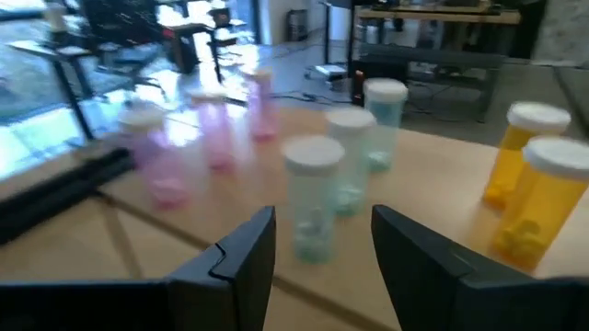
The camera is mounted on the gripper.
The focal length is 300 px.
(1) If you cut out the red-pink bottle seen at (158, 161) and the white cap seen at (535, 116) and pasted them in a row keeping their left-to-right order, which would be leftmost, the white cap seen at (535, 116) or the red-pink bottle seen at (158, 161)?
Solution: the red-pink bottle
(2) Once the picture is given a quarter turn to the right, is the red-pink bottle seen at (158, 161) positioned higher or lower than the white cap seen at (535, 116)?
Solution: higher
